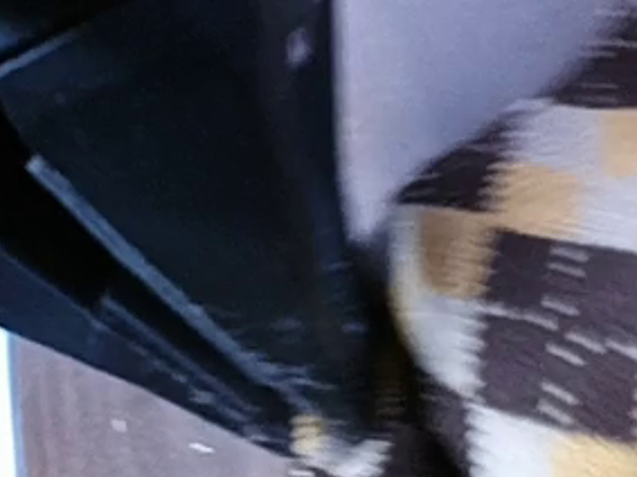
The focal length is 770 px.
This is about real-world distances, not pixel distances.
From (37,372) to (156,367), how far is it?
0.131 meters

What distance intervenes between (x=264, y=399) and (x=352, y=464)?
1.6 centimetres

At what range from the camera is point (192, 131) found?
0.200ft

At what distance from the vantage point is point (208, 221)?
71 mm

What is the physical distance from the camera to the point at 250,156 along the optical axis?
6.4 cm

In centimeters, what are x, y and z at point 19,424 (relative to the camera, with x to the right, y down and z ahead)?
(-8.7, 5.5, 20.7)

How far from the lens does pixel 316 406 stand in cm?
10.1

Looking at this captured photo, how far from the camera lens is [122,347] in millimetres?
88

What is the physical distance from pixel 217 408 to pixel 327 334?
2.3 centimetres

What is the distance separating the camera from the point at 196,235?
7.3 cm

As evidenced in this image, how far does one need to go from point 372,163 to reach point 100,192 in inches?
2.95

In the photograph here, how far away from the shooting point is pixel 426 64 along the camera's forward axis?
0.431 feet

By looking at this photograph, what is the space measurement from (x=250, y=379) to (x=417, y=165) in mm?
49

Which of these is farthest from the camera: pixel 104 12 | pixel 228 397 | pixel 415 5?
pixel 415 5

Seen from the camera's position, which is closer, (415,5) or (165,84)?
(165,84)

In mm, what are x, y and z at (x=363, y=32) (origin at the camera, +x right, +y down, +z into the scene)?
(9, -40, 146)

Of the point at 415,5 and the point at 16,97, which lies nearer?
the point at 16,97

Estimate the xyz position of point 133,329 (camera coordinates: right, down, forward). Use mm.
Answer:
(-21, 11, 86)

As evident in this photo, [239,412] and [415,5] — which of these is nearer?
[239,412]

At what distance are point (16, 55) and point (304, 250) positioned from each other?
35mm

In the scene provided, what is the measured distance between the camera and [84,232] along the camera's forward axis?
78 mm

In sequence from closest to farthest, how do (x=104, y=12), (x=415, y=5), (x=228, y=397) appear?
1. (x=104, y=12)
2. (x=228, y=397)
3. (x=415, y=5)

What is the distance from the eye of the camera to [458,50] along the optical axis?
127 millimetres
